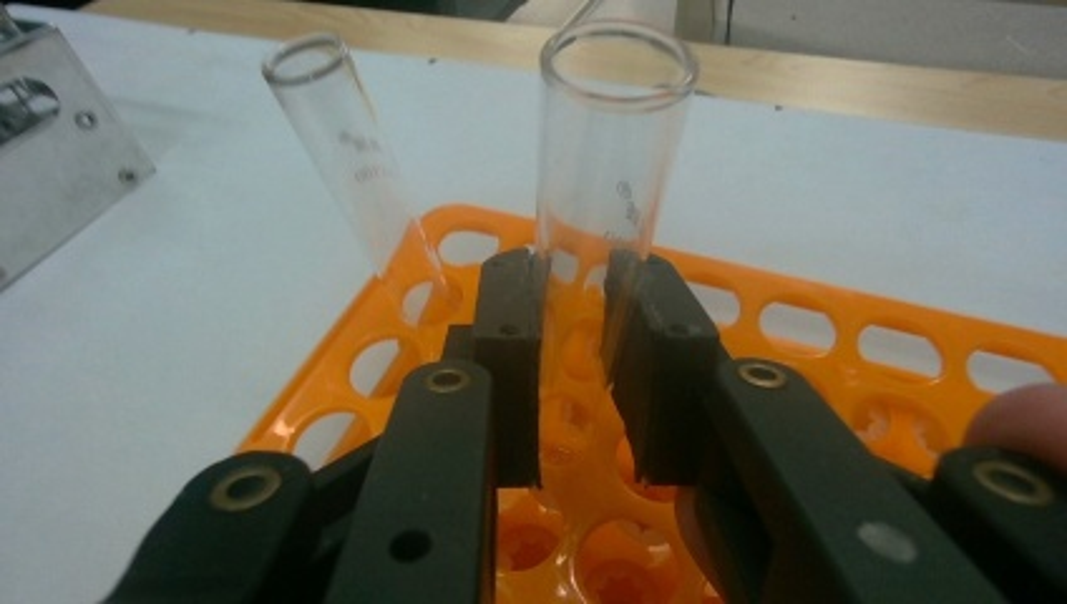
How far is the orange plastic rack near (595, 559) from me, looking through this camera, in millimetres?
I'd estimate 103 mm.

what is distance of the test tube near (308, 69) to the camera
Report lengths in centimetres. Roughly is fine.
Maybe 9 cm.

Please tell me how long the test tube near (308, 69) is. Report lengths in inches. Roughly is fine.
Roughly 3 in.

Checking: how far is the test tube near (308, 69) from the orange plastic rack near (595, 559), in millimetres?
About 102 mm, straight-line.

